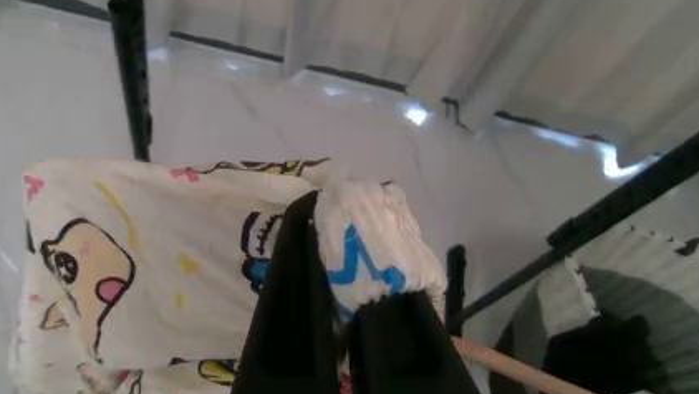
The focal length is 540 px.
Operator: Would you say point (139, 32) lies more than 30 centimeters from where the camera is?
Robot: Yes.
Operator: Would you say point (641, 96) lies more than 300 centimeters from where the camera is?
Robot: No.
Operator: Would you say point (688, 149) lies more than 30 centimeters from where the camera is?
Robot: Yes.
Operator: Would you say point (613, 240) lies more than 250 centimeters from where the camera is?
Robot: No.
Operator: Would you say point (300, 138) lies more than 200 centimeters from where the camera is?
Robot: No.
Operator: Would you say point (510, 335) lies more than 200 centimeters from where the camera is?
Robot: No.
